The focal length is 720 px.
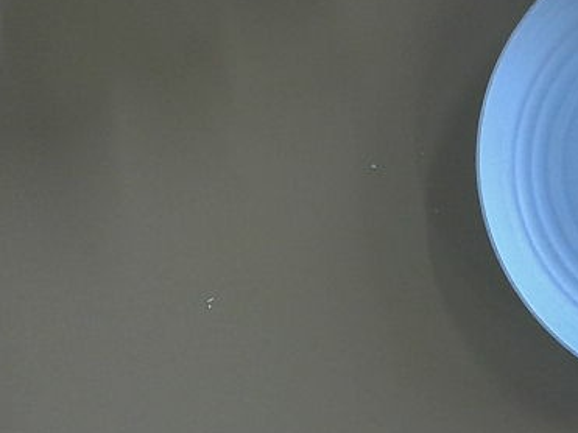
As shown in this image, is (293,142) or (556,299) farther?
(293,142)

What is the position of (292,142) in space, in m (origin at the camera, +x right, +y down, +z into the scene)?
(0.002, -0.038, 0.369)

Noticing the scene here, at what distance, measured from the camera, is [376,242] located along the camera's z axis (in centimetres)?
36.1

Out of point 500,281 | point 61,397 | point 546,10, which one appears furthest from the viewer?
point 61,397

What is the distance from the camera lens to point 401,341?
357 millimetres

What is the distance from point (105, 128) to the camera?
38.2 cm

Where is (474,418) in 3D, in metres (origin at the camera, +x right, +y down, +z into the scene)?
(0.091, 0.100, 0.350)

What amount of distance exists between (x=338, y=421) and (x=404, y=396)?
0.035m

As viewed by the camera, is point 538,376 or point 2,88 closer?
point 538,376

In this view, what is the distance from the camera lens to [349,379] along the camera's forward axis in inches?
14.15

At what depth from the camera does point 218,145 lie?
0.374 m

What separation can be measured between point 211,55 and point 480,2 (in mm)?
140

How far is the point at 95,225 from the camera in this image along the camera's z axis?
0.381 metres

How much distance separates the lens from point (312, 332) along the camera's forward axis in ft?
1.191

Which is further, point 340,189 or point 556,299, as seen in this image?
point 340,189

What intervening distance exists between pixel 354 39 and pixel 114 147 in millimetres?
134

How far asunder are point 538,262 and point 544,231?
0.016m

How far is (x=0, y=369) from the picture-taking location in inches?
15.12

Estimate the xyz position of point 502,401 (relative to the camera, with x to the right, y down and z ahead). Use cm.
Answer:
(10.5, 9.1, 34.9)

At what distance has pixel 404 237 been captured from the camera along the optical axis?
0.360m

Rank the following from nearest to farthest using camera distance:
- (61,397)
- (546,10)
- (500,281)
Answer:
(546,10) < (500,281) < (61,397)

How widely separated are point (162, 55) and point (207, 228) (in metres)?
0.092

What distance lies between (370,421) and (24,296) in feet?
0.612
